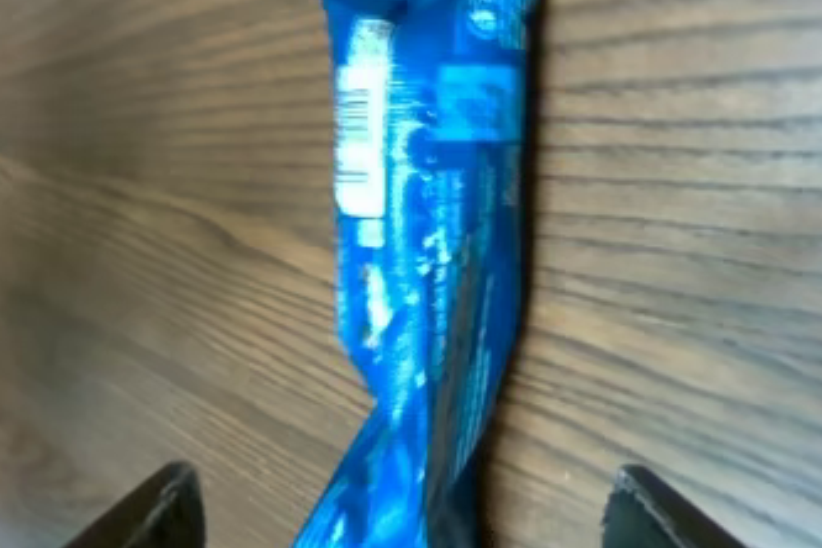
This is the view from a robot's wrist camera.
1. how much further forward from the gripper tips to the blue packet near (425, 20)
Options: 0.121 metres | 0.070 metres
0.121 metres
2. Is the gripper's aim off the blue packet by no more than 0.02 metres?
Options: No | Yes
No
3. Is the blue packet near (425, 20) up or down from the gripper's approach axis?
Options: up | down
up
